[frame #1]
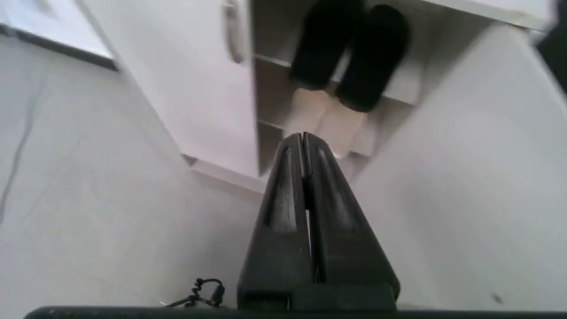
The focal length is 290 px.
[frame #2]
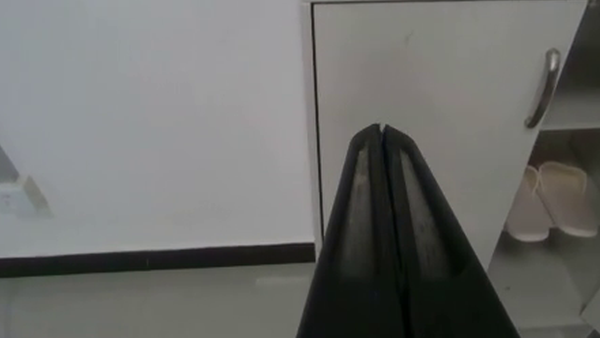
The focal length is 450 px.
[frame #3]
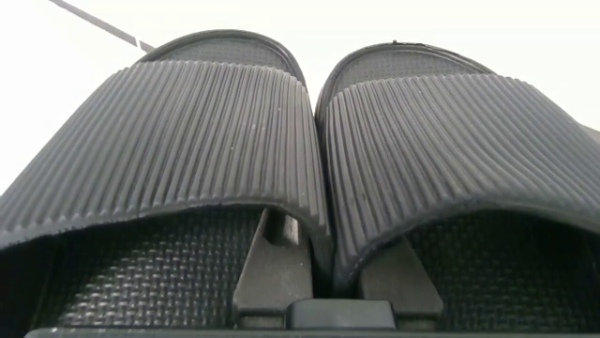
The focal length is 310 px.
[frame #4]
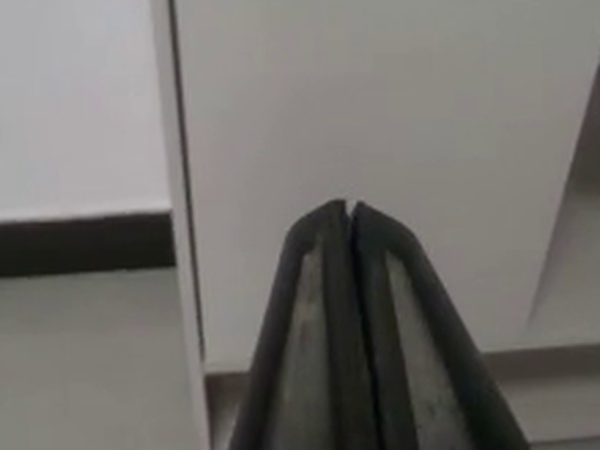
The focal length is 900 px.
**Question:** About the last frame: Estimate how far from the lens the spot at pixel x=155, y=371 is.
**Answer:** 30.3 inches

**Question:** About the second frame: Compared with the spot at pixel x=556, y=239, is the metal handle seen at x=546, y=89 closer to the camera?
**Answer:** Yes

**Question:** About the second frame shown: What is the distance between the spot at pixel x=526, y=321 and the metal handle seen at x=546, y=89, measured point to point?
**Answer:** 20.8 inches

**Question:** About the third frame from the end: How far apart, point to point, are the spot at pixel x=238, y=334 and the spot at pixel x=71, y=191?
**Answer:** 16.3 inches

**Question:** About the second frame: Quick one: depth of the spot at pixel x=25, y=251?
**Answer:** 38.3 inches

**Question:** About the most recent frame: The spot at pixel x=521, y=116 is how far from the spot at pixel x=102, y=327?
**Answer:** 17.7 inches

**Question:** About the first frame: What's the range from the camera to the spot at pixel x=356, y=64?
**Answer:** 19.2 inches

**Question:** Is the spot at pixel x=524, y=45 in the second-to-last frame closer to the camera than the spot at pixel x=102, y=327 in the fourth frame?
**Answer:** Yes

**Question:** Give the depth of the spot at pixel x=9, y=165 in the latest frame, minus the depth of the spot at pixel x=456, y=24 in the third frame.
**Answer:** 19.5 inches

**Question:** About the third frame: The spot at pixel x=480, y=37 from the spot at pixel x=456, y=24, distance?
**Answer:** 1.0 inches

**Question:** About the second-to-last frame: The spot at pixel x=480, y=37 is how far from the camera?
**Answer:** 10.8 inches

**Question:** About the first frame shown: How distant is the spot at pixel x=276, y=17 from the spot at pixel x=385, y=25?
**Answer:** 7.7 inches

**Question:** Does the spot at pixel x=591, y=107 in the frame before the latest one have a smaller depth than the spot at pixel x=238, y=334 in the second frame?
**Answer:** Yes

